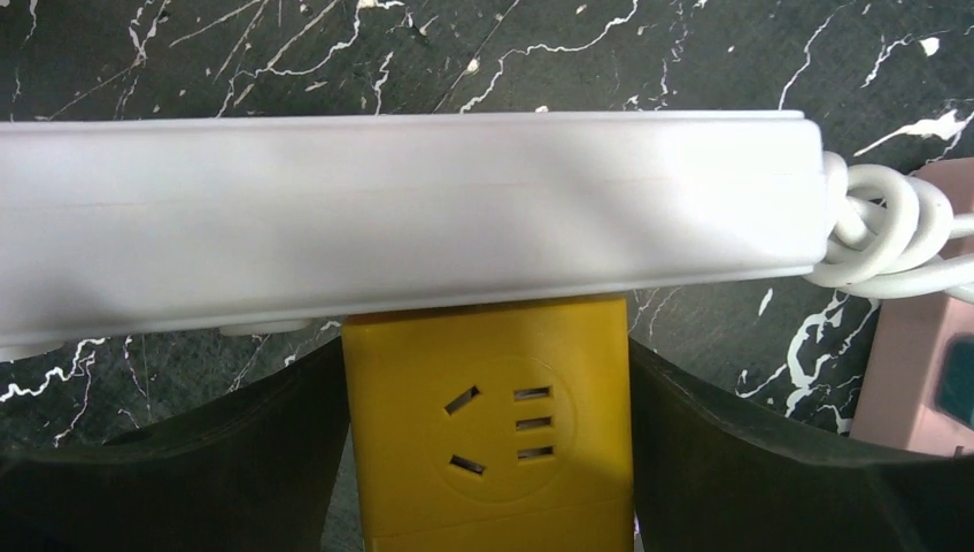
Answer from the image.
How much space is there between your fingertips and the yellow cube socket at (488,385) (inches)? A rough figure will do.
2 inches
